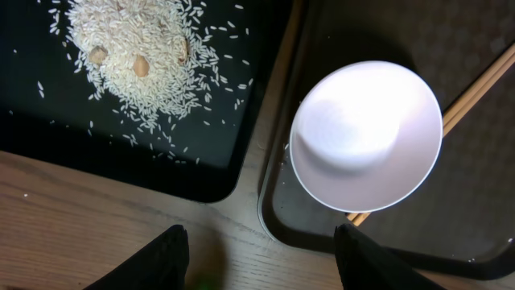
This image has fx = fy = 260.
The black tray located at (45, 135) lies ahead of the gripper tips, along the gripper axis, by 14.4 centimeters.
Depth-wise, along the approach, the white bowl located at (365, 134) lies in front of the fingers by 14.9 centimeters.
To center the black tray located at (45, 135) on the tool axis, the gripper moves 19.4 centimeters left and 2.3 centimeters down.
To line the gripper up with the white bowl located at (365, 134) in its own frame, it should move 9.8 centimeters right and 2.4 centimeters down.
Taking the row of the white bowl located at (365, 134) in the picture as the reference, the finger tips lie below it.
